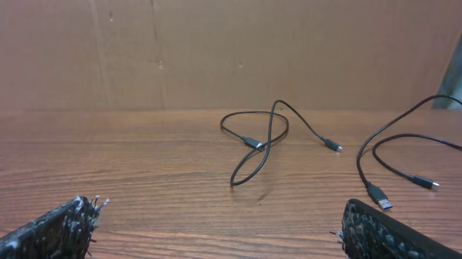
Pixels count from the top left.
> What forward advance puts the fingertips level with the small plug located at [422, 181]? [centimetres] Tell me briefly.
It's 22.7 centimeters.
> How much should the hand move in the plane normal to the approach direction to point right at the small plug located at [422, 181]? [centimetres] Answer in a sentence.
It's 29.6 centimeters to the right and 16.6 centimeters down in the gripper's frame.
